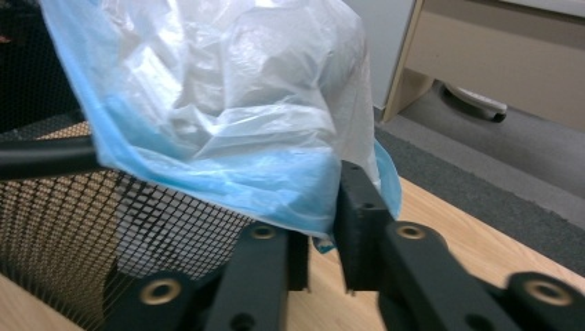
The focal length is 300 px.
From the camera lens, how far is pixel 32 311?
0.296 m

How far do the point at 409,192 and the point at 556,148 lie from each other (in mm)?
1611

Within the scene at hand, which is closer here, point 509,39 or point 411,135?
point 509,39

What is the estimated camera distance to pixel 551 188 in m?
1.302

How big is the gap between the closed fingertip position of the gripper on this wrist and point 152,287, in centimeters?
6.9

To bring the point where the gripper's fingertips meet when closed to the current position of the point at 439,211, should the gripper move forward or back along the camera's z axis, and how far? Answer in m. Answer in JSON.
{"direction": "forward", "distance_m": 0.303}

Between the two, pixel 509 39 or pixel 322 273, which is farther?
pixel 509 39

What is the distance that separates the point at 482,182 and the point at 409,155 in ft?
1.071

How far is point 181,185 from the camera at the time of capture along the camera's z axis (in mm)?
77

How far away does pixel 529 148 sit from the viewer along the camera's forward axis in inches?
59.58

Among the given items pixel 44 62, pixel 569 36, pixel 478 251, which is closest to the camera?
pixel 478 251

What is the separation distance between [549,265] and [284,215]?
17.34 inches

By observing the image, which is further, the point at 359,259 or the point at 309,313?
the point at 309,313

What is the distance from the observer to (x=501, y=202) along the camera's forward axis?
1227 millimetres

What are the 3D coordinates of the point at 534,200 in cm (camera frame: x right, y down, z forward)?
(101.7, 14.8, 124.6)

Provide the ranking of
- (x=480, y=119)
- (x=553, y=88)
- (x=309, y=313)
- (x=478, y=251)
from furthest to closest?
(x=480, y=119) > (x=553, y=88) > (x=478, y=251) > (x=309, y=313)

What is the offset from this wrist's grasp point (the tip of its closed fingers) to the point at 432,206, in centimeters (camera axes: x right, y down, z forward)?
(18.9, 5.1, 30.9)

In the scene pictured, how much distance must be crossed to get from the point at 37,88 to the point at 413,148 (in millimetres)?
1711

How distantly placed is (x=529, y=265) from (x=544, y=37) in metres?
1.052

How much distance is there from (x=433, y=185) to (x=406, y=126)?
442 mm

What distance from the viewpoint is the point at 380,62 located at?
4.827 feet

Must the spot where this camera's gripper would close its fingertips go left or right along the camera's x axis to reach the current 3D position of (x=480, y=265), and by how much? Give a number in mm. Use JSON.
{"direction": "right", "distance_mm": 217}

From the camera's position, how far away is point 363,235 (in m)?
0.072

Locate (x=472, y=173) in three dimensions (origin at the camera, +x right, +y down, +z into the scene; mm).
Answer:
(820, 35, 1353)

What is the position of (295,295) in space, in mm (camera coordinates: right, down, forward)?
(4, 140, 320)

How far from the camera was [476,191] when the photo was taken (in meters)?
1.270

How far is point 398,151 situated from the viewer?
4.743 ft
